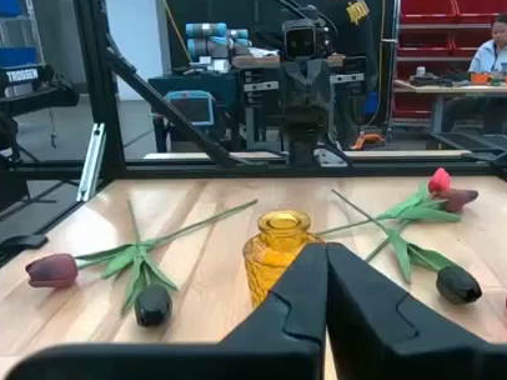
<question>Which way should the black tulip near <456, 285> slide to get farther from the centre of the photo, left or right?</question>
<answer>right</answer>
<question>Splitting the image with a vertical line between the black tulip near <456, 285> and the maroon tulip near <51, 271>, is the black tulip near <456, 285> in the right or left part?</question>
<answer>right</answer>
